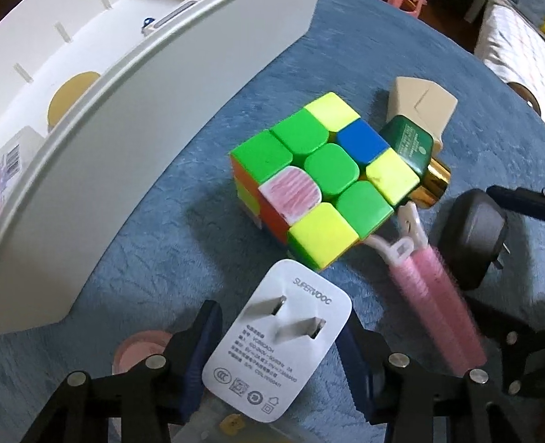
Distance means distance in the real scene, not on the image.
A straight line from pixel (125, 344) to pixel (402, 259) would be 5.5 inches long.
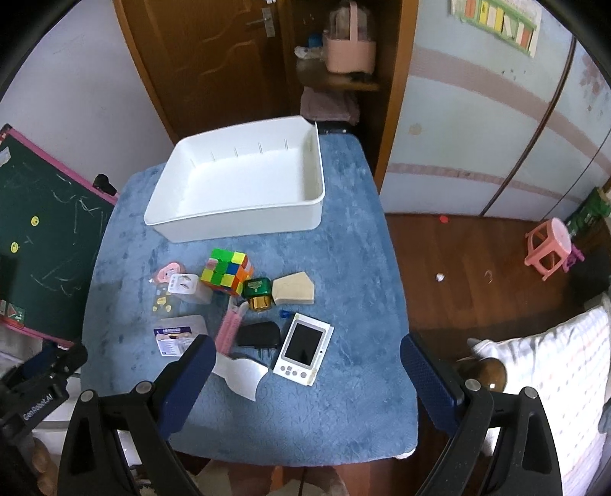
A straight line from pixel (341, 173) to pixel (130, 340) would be 20.4 inches long.
